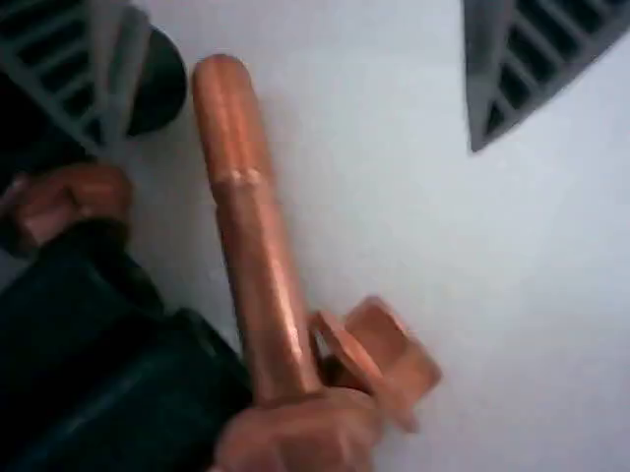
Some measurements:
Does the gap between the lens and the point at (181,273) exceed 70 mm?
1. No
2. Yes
2.
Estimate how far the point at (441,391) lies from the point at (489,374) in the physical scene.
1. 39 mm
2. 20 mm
2.
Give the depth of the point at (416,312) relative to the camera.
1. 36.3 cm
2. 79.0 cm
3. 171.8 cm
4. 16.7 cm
4.
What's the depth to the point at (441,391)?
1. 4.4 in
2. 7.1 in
2.
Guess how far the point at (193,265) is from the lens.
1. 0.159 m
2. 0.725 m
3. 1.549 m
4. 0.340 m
1.
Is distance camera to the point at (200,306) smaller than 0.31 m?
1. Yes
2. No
1.
